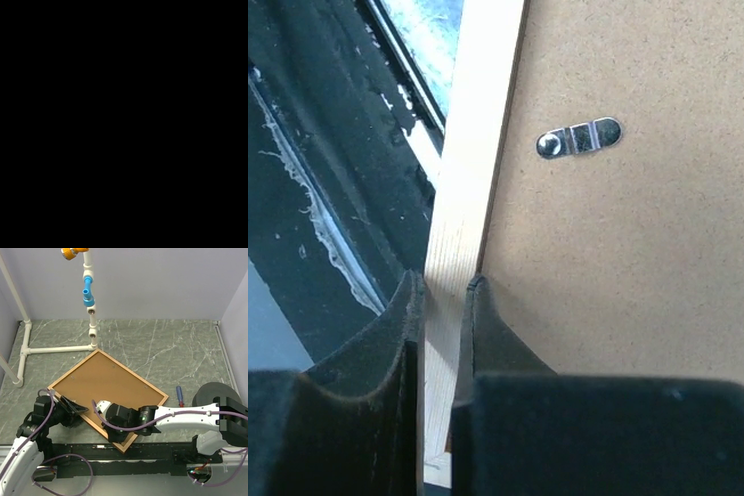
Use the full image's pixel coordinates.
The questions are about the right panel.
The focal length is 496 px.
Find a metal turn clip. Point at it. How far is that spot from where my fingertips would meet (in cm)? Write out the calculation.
Where the fingertips would meet: pixel (450, 286), depth ~ 14.9 cm
Metal turn clip: pixel (580, 138), depth ~ 13.4 cm
Ahead = object depth - fingertip depth = 13.4 - 14.9 = -1.5 cm
Right of the fingertips ~ 3.6 cm
Down from the fingertips ~ -4.2 cm
Total distance = sqrt(ahead**2 + right**2 + down**2) = sqrt((-1.5)**2 + 3.6**2 + (-4.2)**2) = 5.7 cm
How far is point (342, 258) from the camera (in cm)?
23.4
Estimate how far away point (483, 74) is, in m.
0.122
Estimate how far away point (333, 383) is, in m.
0.074
